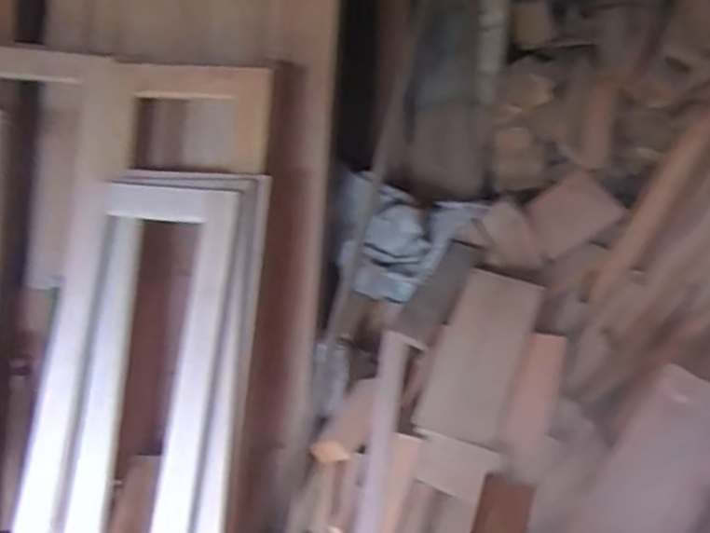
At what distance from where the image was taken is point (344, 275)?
165.5 cm

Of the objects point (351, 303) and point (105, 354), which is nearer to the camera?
point (105, 354)

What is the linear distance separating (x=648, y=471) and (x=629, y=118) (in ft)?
3.56

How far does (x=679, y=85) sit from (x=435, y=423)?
1.15m

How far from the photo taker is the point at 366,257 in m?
1.65

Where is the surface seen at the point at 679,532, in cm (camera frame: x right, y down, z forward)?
(54.5, 44.7, 106.0)

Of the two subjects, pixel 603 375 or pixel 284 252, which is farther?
pixel 284 252

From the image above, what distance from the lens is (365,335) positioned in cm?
178.0

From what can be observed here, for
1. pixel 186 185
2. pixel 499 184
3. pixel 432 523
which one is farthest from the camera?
pixel 499 184

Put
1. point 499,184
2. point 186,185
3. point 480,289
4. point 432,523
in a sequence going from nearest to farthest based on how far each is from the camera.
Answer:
point 186,185 → point 432,523 → point 480,289 → point 499,184

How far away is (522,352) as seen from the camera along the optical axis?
1555 mm

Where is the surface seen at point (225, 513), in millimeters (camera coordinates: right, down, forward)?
(-307, 588, 1500)

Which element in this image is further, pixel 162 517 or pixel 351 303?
pixel 351 303

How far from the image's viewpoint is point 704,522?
1024 mm

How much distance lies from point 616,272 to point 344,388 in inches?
29.99

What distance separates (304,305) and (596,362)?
30.42 inches

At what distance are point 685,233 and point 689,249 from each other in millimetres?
41

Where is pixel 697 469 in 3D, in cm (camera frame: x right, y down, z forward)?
(57.7, 34.2, 106.4)

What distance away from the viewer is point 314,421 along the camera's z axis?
1.63 meters

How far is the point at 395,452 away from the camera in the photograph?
158.4cm

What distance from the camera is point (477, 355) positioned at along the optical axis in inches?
62.70

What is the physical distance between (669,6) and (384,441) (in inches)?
59.61

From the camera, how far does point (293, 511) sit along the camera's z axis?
154.9 centimetres
